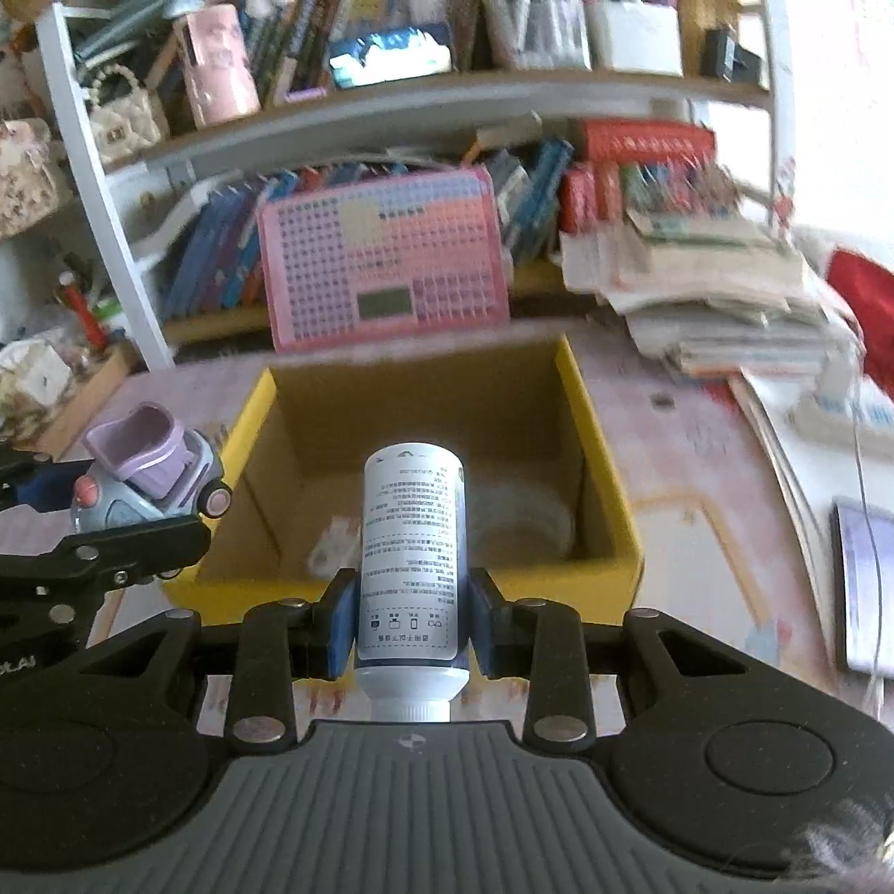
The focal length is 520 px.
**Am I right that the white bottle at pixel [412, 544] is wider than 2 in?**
No

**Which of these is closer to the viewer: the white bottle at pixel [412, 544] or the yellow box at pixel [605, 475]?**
The white bottle

